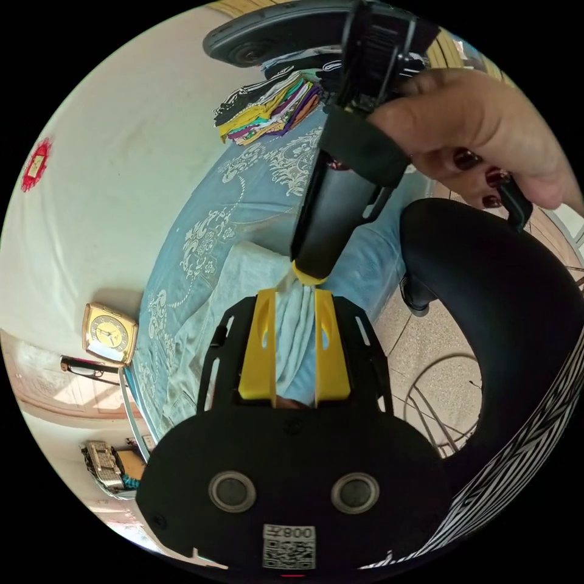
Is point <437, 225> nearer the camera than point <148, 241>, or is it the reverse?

point <437, 225>

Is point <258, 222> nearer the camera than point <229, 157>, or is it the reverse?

point <258, 222>

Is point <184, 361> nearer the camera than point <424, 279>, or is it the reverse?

point <424, 279>

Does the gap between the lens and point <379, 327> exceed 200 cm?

nope

